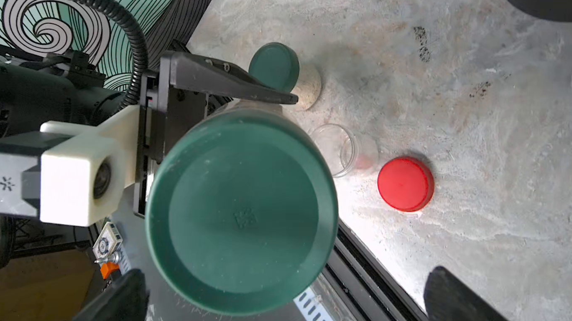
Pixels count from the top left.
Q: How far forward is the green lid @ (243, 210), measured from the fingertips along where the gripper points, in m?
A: It's 0.022m.
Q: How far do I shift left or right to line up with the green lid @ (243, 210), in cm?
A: Roughly 1.5cm left for the green lid @ (243, 210).
